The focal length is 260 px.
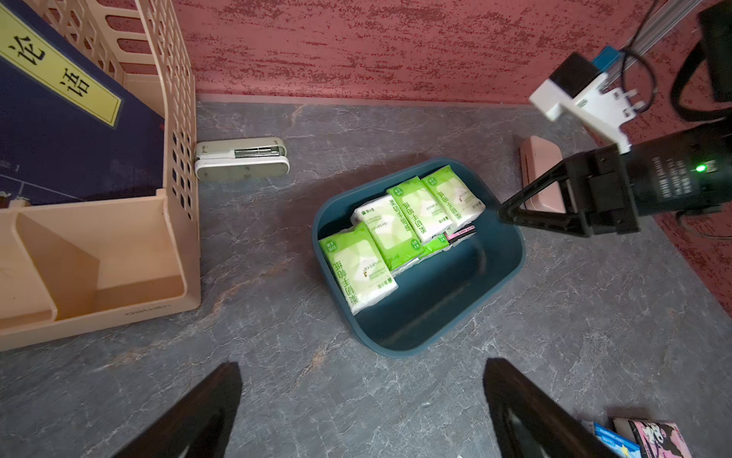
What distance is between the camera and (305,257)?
0.998 feet

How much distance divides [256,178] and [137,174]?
11.8cm

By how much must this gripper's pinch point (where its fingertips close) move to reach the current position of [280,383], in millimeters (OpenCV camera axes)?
(-79, 89, 149)

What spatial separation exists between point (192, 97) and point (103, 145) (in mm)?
161

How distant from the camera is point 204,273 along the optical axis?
0.879 feet

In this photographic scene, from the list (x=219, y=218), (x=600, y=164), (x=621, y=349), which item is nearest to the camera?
(x=600, y=164)

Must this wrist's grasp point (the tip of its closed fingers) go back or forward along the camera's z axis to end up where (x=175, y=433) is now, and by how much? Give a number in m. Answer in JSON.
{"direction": "back", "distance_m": 0.031}

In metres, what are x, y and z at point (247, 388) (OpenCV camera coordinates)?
(-0.106, 0.139, 0.236)

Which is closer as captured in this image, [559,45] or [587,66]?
[587,66]

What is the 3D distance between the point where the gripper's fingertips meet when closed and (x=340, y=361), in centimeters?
19.0

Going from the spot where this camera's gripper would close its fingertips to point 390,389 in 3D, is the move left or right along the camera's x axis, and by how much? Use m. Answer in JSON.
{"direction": "right", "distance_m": 0.028}

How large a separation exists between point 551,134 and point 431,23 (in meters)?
0.371

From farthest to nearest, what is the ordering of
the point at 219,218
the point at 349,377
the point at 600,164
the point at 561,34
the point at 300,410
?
the point at 561,34 → the point at 219,218 → the point at 349,377 → the point at 300,410 → the point at 600,164

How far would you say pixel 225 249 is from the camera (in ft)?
0.934

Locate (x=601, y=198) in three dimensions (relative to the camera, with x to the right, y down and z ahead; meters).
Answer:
(0.193, -0.022, 0.208)

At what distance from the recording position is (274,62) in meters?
0.390

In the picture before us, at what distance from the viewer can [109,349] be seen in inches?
8.75

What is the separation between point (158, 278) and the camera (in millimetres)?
247

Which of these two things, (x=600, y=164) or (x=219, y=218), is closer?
(x=600, y=164)

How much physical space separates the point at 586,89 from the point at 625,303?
368 millimetres

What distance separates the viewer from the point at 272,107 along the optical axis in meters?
0.393

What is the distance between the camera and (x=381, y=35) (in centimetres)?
40.2

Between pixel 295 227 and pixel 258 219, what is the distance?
4.4 cm

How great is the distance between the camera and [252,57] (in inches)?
14.79

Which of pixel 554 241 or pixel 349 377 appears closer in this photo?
pixel 349 377

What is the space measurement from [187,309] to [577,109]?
1.291ft

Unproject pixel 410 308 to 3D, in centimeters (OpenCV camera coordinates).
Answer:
(5.5, 9.1, 30.6)
